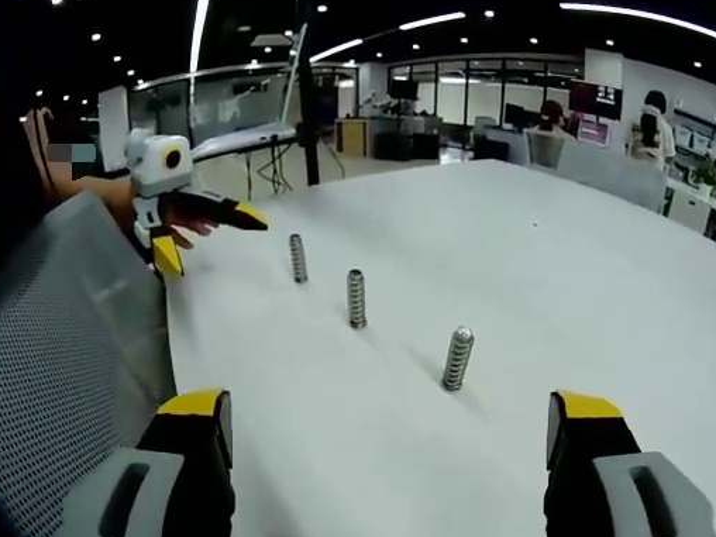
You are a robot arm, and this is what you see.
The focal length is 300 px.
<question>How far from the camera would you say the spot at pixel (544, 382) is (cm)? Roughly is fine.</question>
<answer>The camera is 20 centimetres from the spot at pixel (544, 382).</answer>
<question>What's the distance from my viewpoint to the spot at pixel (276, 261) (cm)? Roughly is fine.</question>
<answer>41 centimetres from the camera.</answer>
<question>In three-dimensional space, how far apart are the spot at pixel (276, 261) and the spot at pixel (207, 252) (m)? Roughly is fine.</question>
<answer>Best guess: 0.14 metres.</answer>
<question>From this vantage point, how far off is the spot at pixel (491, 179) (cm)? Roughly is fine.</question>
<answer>It's about 82 centimetres away.</answer>
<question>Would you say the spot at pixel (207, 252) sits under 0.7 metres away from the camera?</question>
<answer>Yep.</answer>
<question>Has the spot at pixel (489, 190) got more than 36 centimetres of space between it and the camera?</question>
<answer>Yep.</answer>
